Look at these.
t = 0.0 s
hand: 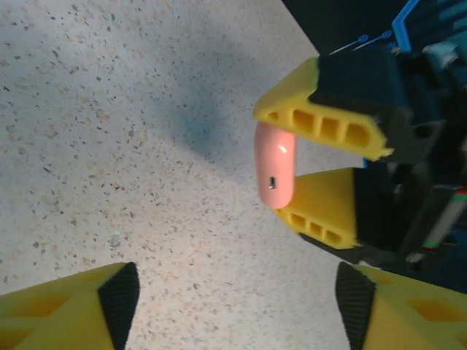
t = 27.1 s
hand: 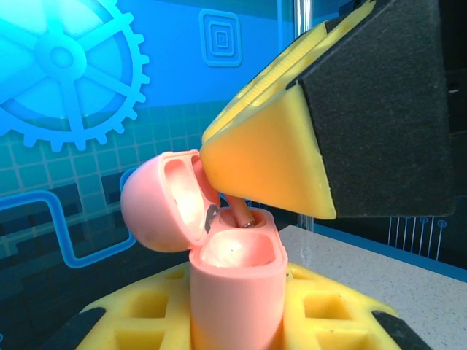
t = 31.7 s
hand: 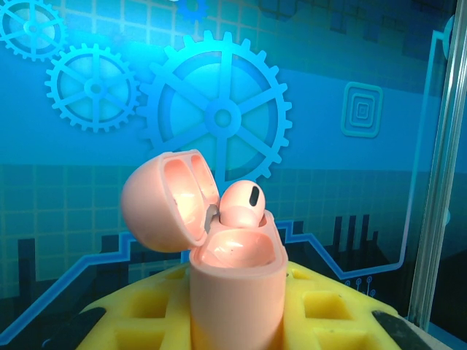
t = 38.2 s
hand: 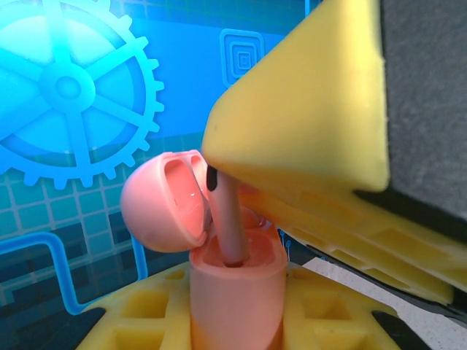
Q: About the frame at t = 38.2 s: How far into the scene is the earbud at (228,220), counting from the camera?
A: 6.1 cm
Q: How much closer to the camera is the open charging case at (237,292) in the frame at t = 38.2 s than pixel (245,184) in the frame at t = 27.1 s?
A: 2.6 cm
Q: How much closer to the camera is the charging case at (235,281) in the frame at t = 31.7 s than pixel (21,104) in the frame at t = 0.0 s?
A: 9.0 cm
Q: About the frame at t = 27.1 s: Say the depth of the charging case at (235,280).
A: 5.1 cm
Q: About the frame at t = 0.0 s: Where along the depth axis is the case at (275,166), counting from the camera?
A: 14.7 cm
